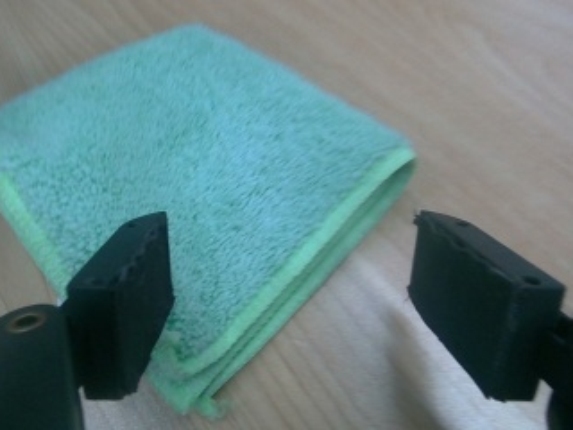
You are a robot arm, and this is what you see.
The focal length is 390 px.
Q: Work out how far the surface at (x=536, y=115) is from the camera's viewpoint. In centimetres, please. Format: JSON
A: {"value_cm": 16.4}
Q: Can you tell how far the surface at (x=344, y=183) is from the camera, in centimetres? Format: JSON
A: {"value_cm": 13.3}
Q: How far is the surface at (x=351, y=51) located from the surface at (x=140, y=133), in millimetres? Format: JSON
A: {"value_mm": 117}
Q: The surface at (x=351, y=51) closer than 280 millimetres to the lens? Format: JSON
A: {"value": true}
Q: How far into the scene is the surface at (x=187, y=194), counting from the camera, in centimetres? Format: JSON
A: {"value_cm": 12.6}
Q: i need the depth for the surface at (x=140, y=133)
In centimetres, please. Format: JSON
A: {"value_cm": 14.6}
